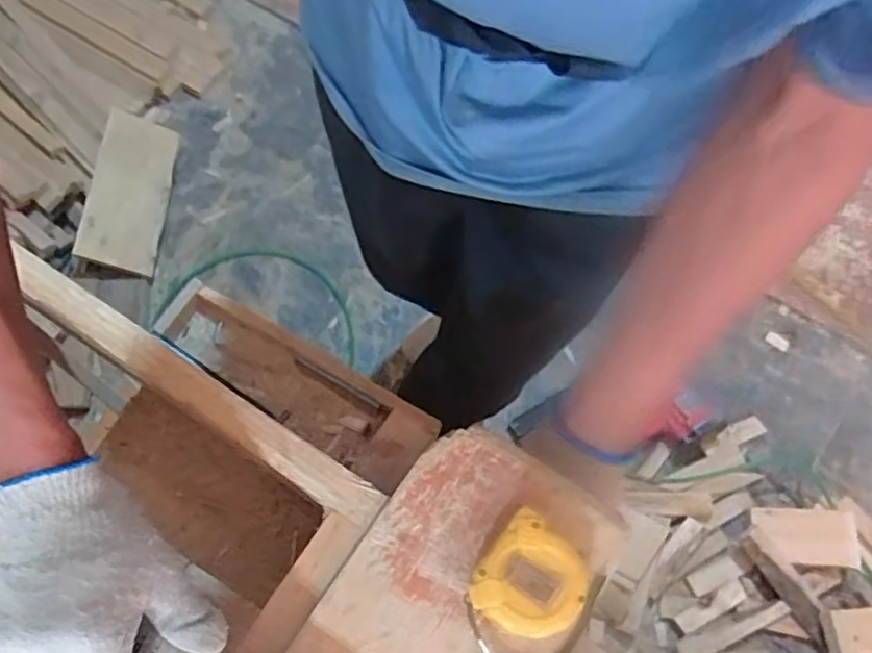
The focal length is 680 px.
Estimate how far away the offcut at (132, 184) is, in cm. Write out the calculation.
Endpoints: (149, 119), (110, 270)
True size ≈ 29.2 cm
Size in the image = √((149 − 110)² + (270 − 119)²) = 156 px
Distance = focal length × true size / size in the image = 680 × 29.2 / 156 = 127.3 cm
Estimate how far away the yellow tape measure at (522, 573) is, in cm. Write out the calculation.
Endpoints: (566, 538), (498, 629)
True size ≈ 7.1 cm
Size in the image = √((566 − 498)² + (629 − 538)²) = 114 px
Distance = focal length × true size / size in the image = 680 × 7.1 / 114 = 42.4 cm
